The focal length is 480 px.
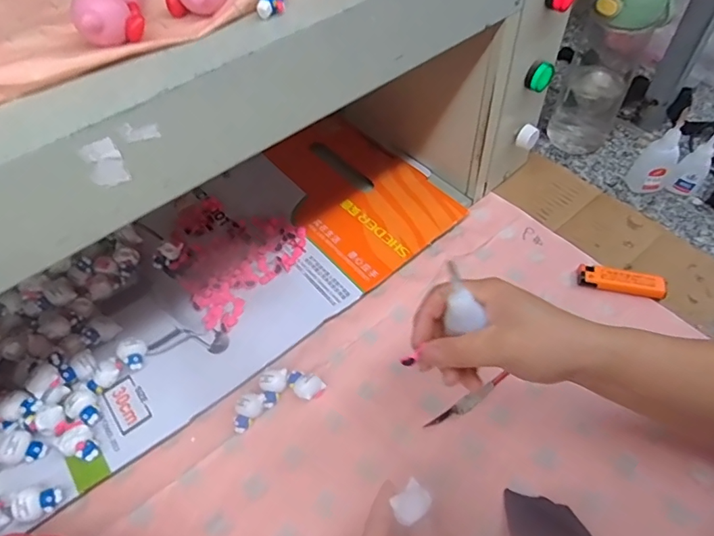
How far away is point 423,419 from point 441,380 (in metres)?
0.037

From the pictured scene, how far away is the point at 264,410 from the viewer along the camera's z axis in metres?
0.418

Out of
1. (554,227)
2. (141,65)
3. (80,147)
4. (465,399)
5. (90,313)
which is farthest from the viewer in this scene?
(554,227)

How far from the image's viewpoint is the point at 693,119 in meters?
0.657

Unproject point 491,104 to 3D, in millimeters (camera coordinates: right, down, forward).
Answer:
(131, -159, 465)

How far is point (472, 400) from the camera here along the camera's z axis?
1.363 ft

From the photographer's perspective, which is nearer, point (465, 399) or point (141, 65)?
point (141, 65)

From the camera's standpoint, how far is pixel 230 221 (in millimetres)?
556

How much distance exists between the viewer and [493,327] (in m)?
0.310

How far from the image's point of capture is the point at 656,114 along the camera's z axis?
2.081 feet

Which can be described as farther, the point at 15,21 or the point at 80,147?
the point at 15,21

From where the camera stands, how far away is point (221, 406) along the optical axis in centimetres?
42.5

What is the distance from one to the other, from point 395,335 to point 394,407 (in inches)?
2.68

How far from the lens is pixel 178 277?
1.658ft

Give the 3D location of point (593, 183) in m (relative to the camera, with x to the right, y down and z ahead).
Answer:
(0.292, -0.105, 0.589)

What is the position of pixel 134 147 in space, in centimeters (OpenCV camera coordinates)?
(-11.4, -6.1, 24.4)

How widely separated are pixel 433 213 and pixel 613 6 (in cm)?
26.9

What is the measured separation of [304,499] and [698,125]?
66.8 cm

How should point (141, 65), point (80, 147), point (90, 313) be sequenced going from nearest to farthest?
point (80, 147)
point (141, 65)
point (90, 313)

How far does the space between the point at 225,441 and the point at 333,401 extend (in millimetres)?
97

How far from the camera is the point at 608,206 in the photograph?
1.827ft

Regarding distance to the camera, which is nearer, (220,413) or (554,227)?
(220,413)

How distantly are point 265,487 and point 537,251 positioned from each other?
36.0cm
